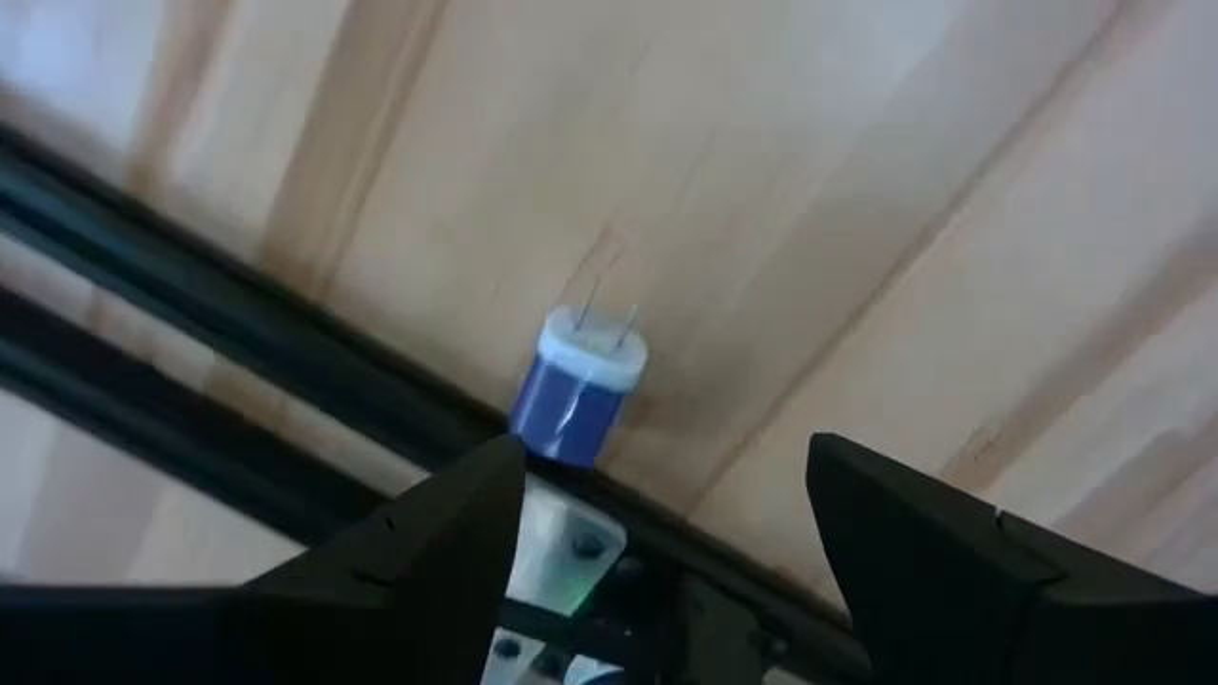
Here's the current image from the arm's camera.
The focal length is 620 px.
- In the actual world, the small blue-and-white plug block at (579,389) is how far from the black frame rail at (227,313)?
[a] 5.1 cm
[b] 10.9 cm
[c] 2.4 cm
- [b]
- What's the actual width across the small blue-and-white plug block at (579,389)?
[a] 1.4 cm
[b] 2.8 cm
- [b]
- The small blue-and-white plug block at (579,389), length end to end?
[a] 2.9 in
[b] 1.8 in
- [b]
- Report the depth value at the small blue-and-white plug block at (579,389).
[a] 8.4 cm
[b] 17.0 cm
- [b]
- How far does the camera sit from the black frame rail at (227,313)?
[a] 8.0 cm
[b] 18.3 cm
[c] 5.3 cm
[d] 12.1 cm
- [b]
